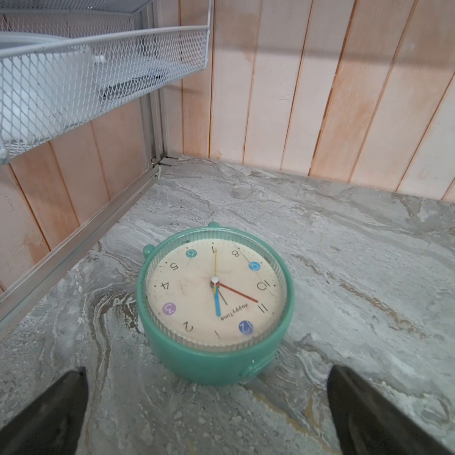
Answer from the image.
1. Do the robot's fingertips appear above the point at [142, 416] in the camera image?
yes
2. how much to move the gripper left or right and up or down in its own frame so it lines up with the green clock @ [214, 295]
right 0.5 cm, down 3.5 cm
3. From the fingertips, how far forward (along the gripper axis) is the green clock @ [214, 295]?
8.5 cm
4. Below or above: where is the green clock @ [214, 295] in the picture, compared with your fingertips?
above
